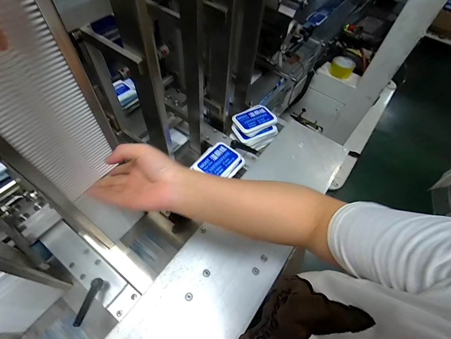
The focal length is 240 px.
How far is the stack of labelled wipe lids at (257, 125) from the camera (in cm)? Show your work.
Edge pixels: (231, 127), (277, 127)
Actual size ~ 12.8 cm
Size in the image = 277 - 231 = 46 px
Depth = focal length * actual size / size in the image = 240 * 12.8 / 46 = 66.8 cm
